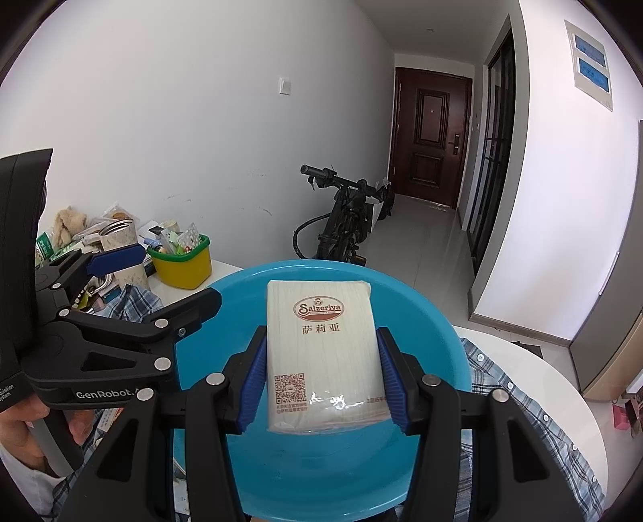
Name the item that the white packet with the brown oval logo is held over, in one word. Basin
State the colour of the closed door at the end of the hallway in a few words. Dark reddish brown
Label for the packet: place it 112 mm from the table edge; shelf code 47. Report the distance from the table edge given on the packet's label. The label says to place the packet 112 mm from the table edge.
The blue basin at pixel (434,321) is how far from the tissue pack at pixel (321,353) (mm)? Somewhere around 232 millimeters.
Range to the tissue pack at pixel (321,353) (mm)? Approximately 100 millimeters.
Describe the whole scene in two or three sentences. A black gripper with blue pads holds a white plastic-wrapped packet above a blue basin on a table covered with a plaid cloth. A yellow and green container and assorted clutter sit to the left, with part of a hand visible near the gripper. Behind the table, a black bike stands against a white wall in a hallway leading to a closed door.
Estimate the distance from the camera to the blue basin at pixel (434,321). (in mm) Roughly 281 millimeters.
